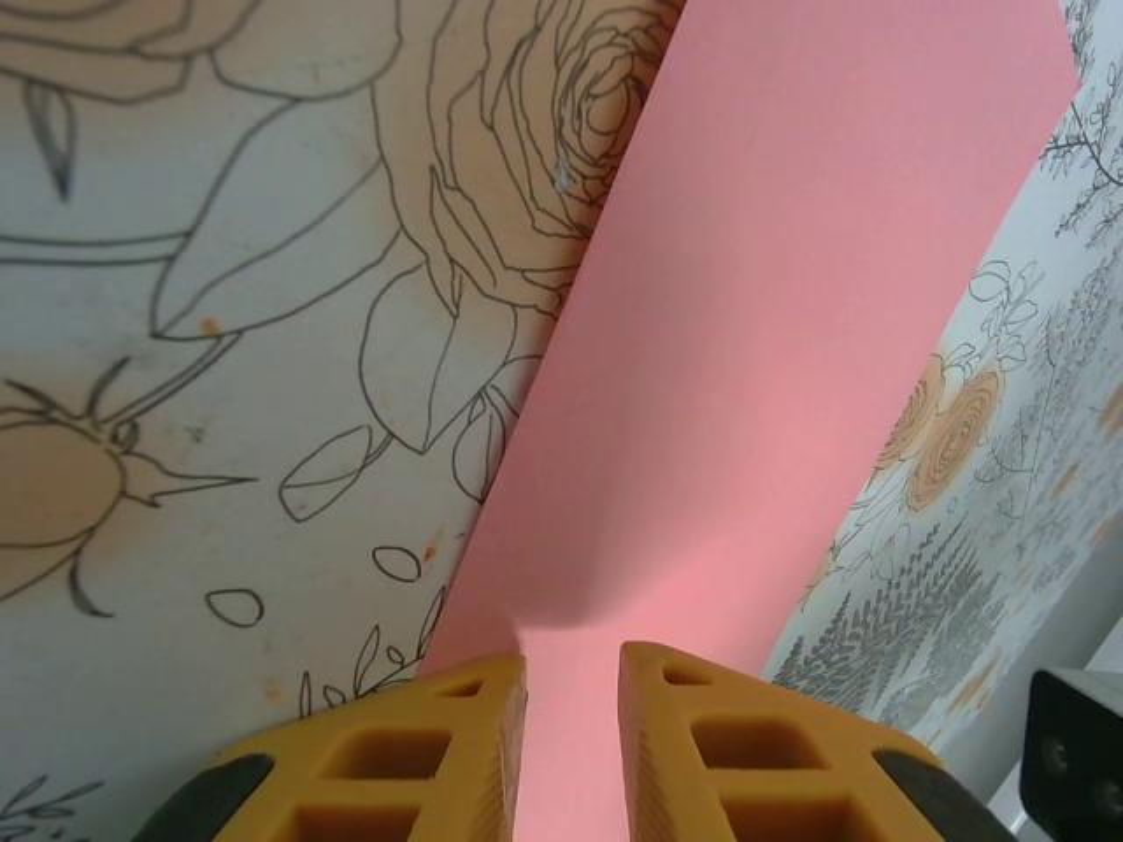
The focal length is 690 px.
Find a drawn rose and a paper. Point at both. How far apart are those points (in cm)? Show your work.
Drawn rose: pixel (957, 430), depth ≈ 16.6 cm
Paper: pixel (813, 193), depth ≈ 8.5 cm
Gap across the image ≈ 7.2 cm
Depth gap = 16.6 - 8.5 = 8.1 cm
Total distance = sqrt(gap across the image^2 + depth gap^2) = sqrt(7.2^2 + 8.1^2) = 10.8 cm
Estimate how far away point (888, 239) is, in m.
0.10
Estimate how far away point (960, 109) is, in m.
0.10
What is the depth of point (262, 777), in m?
0.06
